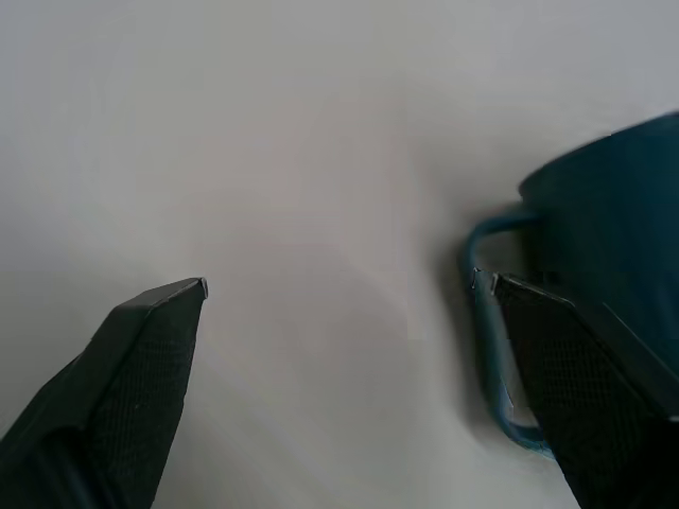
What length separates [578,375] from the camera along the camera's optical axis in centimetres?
6.8

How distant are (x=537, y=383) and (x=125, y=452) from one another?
0.243ft

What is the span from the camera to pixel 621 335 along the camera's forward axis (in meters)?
0.066

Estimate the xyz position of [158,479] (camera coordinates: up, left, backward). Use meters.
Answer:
(-0.040, 0.031, -0.074)

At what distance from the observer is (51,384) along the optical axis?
6.1 centimetres

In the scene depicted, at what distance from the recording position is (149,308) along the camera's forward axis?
0.072m

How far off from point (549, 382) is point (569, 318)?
0.045 feet

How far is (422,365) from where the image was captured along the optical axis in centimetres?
14.5

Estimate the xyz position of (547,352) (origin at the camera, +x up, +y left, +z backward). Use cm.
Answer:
(-1.8, -4.0, -7.7)

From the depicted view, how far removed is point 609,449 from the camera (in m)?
0.062

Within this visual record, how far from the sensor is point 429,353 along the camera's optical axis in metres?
0.146

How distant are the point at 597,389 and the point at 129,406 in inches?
2.84

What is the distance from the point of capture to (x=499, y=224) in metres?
0.139

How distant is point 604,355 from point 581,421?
0.013 m

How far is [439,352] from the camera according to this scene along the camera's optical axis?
0.481 feet

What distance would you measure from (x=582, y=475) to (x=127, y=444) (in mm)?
73

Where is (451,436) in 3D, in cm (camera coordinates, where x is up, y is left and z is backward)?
(-6.1, -3.9, -13.9)
